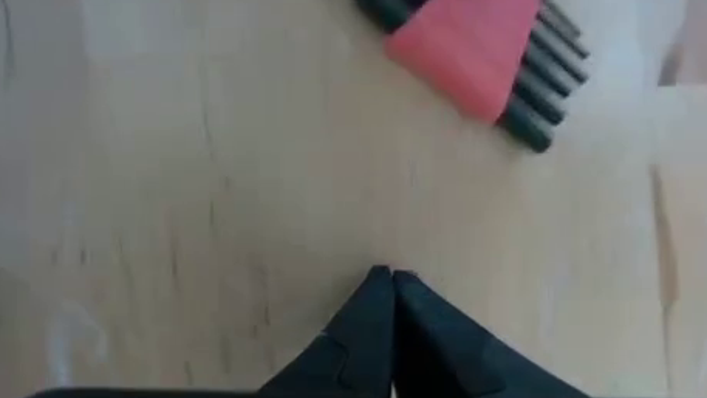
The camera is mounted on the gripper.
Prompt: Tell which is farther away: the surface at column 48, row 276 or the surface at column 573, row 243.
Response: surface at column 573, row 243

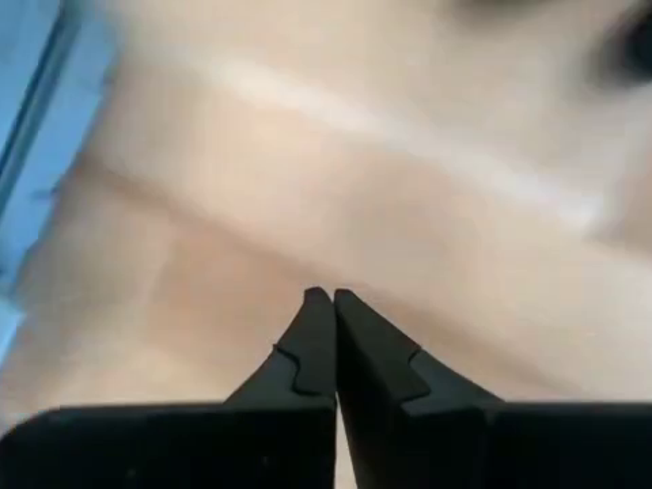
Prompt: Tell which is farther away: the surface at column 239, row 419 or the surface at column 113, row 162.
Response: surface at column 113, row 162

